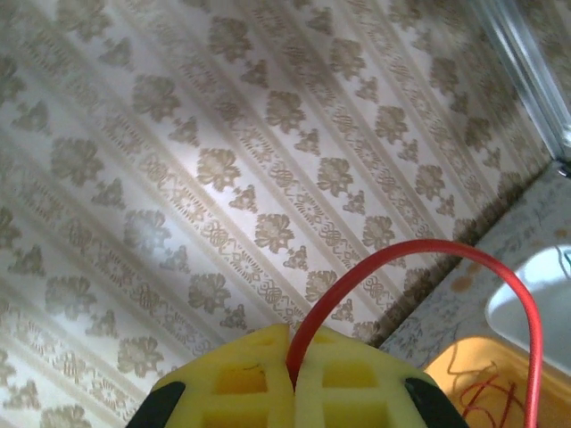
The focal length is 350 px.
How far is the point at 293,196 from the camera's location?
0.575m

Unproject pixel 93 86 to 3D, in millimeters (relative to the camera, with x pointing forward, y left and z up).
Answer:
(475, 269, 177)

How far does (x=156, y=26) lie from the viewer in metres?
0.489

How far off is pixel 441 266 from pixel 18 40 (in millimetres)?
758

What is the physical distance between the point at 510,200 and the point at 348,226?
0.368 meters

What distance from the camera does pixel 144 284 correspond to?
1.713 ft

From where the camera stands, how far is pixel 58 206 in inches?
18.83

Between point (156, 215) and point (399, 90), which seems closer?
point (156, 215)

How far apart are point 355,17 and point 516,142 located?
411mm

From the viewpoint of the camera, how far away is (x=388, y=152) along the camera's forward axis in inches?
24.25

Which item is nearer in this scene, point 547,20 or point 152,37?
point 152,37

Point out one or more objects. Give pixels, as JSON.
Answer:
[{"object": "red cable", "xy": [410, 245]}]

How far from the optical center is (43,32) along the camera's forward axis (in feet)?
1.481

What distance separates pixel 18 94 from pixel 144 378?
17.36 inches

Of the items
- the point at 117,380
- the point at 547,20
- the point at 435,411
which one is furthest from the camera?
the point at 547,20

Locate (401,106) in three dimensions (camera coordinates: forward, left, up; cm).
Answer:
(61.3, -20.1, 19.1)

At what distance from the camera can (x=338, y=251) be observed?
1.996 feet

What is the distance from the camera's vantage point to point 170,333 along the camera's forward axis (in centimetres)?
54.1
